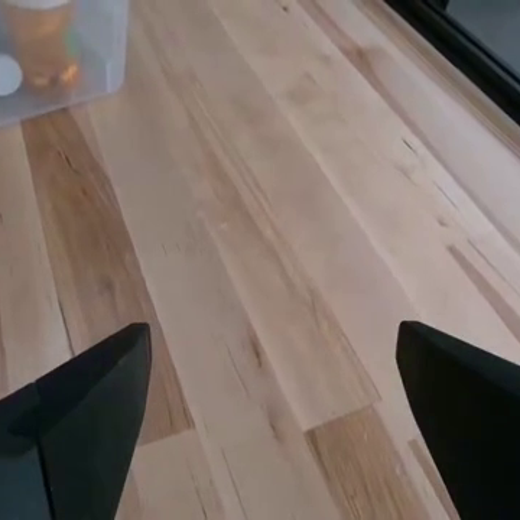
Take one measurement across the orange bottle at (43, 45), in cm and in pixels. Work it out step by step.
True size ~ 3.5 cm
Edge pixels: (14, 48), (73, 43)
Size in pixels = sqrt((73 - 14)**2 + (48 - 43)**2) = 59 px
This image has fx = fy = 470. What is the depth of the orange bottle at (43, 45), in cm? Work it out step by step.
Distance = focal length * true size / size in pixels = 470 * 3.5 / 59 = 27.9 cm
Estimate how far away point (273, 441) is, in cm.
20.5
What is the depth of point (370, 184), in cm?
30.9
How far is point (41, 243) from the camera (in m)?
0.251
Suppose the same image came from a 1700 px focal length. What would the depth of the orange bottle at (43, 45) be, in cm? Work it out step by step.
Distance = focal length * true size / size in pixels = 1700 * 3.5 / 59 = 100.8 cm
